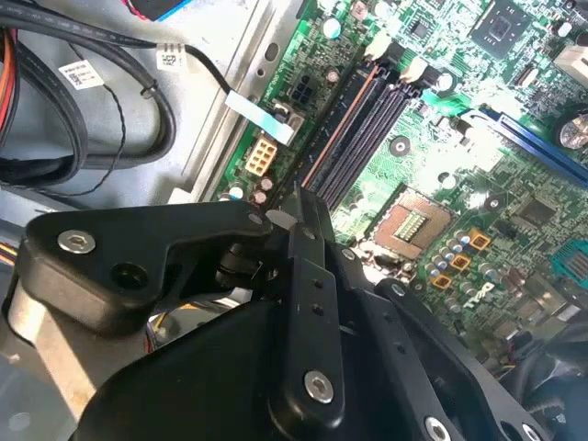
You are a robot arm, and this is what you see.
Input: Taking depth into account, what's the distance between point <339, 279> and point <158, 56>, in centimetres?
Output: 13.4cm
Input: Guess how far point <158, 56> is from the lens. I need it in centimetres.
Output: 16.6cm
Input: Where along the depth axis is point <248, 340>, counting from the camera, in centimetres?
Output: 7.5cm
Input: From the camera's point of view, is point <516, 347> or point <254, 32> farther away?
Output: Point <516, 347>
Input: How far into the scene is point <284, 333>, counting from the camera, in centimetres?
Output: 7.2cm
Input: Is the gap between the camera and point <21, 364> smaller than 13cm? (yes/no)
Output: Yes
